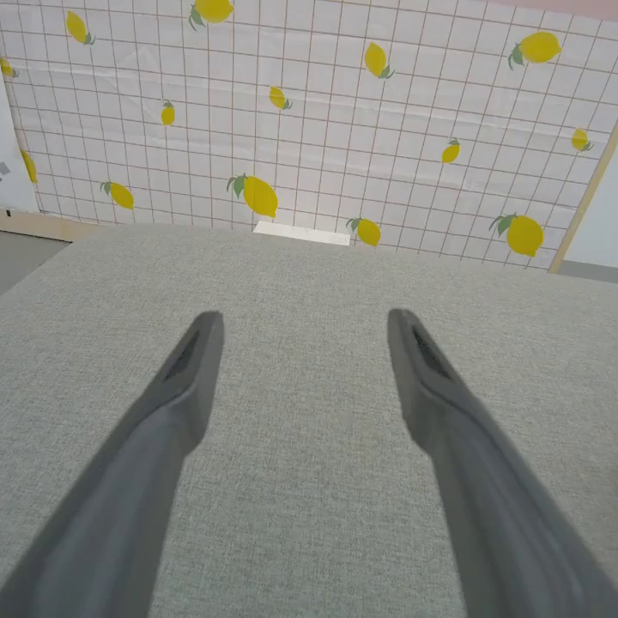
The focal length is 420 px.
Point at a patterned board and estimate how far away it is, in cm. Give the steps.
Pixel: (394, 121)
Endpoints: (17, 134), (610, 134)
Size in pixels = 610 - 17 = 593 px
True size ≈ 126.4 cm
Distance from the camera = focal length · true size / size in pixels = 420 · 126.4 / 593 = 89.5 cm
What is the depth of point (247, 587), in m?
0.177
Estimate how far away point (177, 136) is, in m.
0.909
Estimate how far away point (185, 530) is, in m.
0.194
